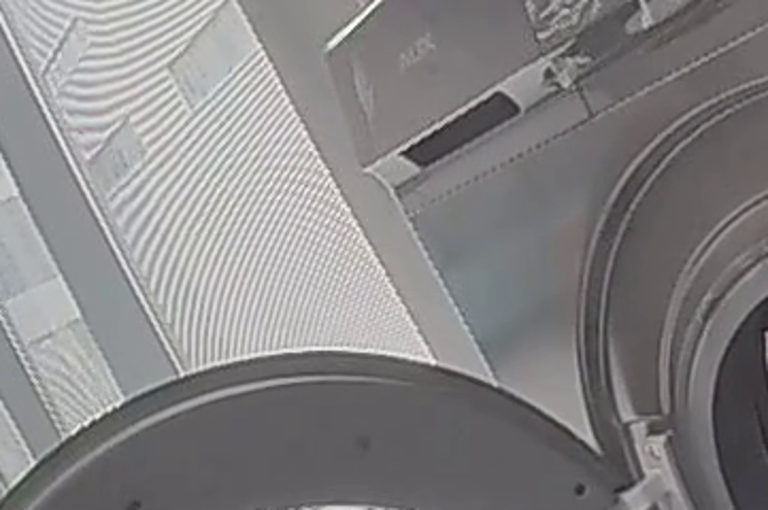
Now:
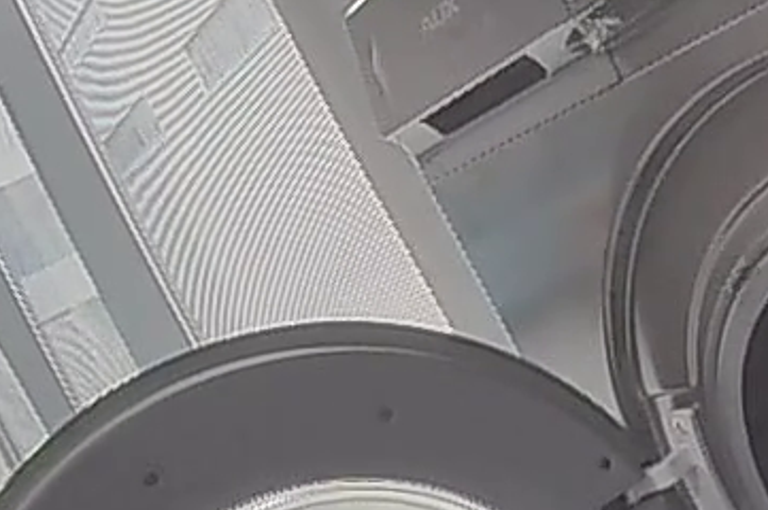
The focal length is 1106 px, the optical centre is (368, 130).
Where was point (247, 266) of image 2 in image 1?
[227, 290]
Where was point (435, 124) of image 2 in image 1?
[412, 157]
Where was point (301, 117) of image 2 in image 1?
[284, 143]
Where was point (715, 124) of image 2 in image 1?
[683, 160]
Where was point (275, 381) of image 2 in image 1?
[256, 410]
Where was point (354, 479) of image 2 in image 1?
[333, 506]
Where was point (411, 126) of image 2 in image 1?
[389, 158]
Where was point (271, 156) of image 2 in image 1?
[254, 180]
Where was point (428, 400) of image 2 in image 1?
[406, 428]
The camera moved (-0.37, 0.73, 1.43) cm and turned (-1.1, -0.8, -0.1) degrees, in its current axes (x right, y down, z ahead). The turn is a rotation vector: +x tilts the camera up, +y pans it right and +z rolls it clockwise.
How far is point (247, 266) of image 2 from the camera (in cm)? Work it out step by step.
In image 1: (227, 290)
Lens distortion: small
Without the rotation = (227, 290) rotated by (1.1, 0.8, 0.1) degrees = (243, 268)
Disparity in x = 243 - 247 = -4 px, too small to triangulate
Depth by eye ≈ 247.0 cm
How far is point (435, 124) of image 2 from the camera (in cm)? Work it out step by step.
In image 1: (412, 157)
Lens distortion: small
Without the rotation = (412, 157) rotated by (1.1, 0.8, 0.1) degrees = (427, 136)
Disparity in y = 136 - 124 = 12 px
Pixels from centre = 136 - 130 = 6 px
Depth = (focal length × move down - pixels from centre × move ahead) / disparity = (1106 × 0.73 - 6 × 1.43) / 12 = (807.38 - 8.58) / 12 = 798.8 / 12 = 66.6 cm
